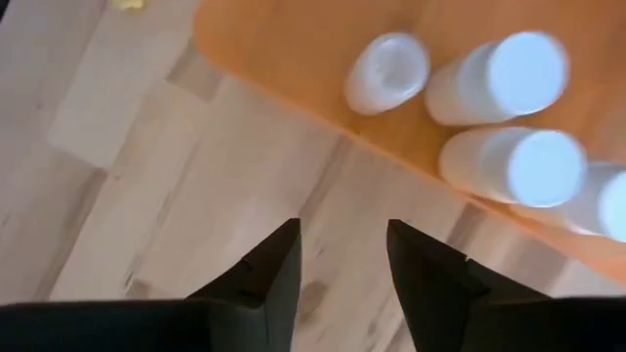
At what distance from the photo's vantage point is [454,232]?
0.718 feet

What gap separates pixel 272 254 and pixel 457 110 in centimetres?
14.4

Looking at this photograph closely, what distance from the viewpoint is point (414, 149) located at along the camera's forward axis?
0.212m

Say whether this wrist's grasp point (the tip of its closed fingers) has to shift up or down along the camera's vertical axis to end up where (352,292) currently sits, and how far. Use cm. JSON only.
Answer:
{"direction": "down", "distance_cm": 6.2}

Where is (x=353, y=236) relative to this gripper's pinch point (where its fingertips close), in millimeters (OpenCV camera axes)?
(13, 22, 107)

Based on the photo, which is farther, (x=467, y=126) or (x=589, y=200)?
(x=467, y=126)

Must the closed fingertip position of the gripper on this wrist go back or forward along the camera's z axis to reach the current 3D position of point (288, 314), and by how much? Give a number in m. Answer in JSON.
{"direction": "back", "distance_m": 0.028}

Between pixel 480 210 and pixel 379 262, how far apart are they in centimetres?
7.9

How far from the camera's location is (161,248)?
0.210 metres

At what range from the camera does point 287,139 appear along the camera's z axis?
8.23 inches

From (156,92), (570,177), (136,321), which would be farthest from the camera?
(156,92)

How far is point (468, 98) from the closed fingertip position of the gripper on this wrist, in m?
0.099

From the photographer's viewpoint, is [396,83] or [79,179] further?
[79,179]

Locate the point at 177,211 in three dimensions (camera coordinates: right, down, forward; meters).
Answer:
(-0.094, 0.023, 0.209)

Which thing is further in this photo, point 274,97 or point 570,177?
point 274,97

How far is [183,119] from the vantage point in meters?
0.205

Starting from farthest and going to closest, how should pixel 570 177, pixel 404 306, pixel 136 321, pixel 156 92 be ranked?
pixel 156 92
pixel 570 177
pixel 404 306
pixel 136 321

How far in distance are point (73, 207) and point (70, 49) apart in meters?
0.102

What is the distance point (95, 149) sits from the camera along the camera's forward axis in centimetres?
20.3

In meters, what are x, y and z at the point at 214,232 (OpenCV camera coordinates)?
(-0.070, 0.037, 0.211)

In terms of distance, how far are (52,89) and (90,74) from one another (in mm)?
26

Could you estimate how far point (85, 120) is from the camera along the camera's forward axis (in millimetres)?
202

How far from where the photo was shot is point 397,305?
0.221 meters

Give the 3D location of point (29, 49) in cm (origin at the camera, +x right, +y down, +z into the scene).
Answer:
(-18.2, -8.0, 19.7)

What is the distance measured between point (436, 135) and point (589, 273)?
15.2 centimetres

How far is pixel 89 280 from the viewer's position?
8.23 inches

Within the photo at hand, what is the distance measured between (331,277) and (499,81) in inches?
6.05
